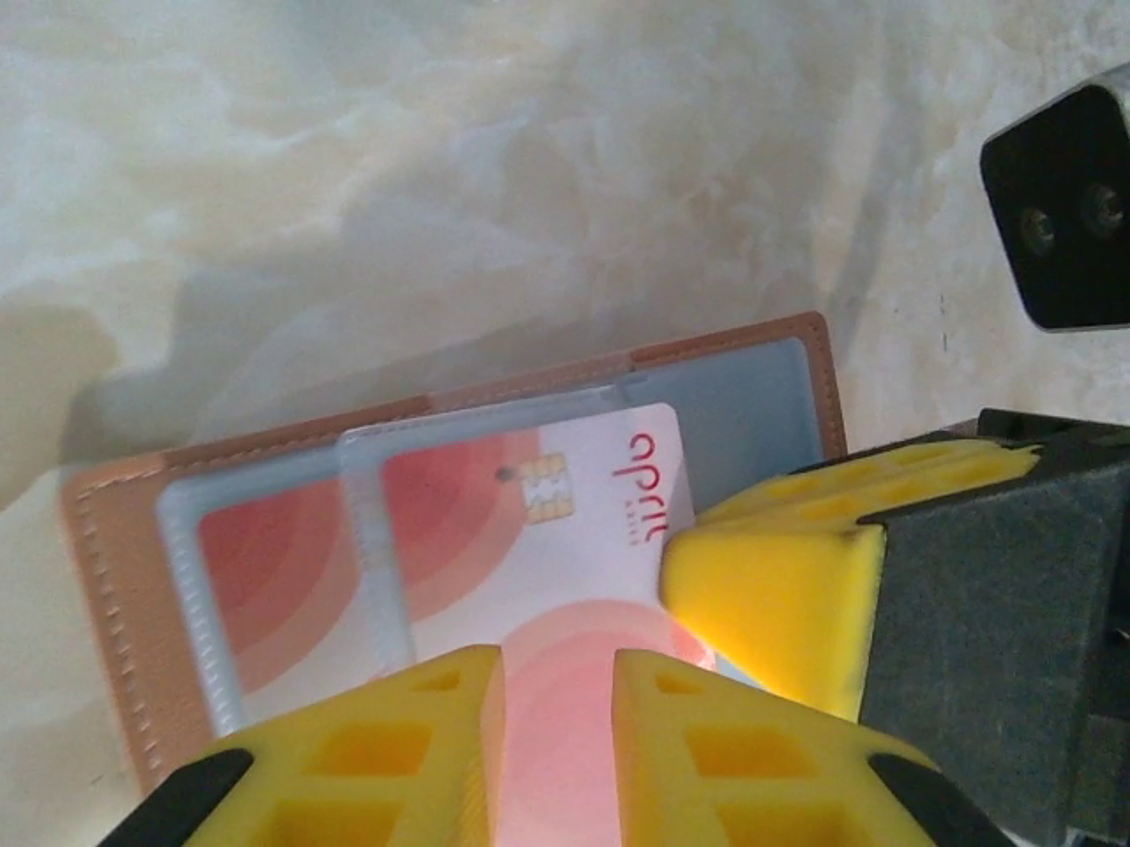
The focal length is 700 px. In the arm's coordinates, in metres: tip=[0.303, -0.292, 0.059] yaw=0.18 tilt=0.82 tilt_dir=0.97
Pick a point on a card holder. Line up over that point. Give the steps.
Card holder: at (751, 396)
Spot straight below the gripper: (460, 646)
Gap right in the image ≈ 0.065 m
Gap up in the image ≈ 0.046 m
Image right, in the arm's axes = (cos(yaw), sin(yaw)) = (cos(0.18), sin(0.18)) = (0.984, 0.179)
Image up, in the arm's axes = (-sin(yaw), cos(yaw)) = (-0.179, 0.984)
Move = gap right * image right + gap up * image up = 0.065 * (0.984, 0.179) + 0.046 * (-0.179, 0.984) = (0.056, 0.057) m
Goal = tip + move = (0.303, -0.292) + (0.056, 0.057) = (0.359, -0.235) m
Length of the move = sqrt(0.056^2 + 0.057^2) = 0.080 m
Already lined up (within 0.02 m)? 0.080 >= 0.02, so no
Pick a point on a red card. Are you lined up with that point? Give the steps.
Red card: at (530, 532)
Spot straight below the gripper: (460, 646)
Gap right in the image ≈ 0.012 m
Gap up in the image ≈ 0.019 m
Image right, in the arm's axes = (cos(yaw), sin(yaw)) = (cos(0.18), sin(0.18)) = (0.984, 0.179)
Image up, in the arm's axes = (-sin(yaw), cos(yaw)) = (-0.179, 0.984)
Move = gap right * image right + gap up * image up = 0.012 * (0.984, 0.179) + 0.019 * (-0.179, 0.984) = (0.008, 0.021) m
Goal = tip + move = (0.303, -0.292) + (0.008, 0.021) = (0.311, -0.271) m
Length of the move = sqrt(0.008^2 + 0.021^2) = 0.022 m
Lined up (within 0.02 m)? 0.022 >= 0.02, so no
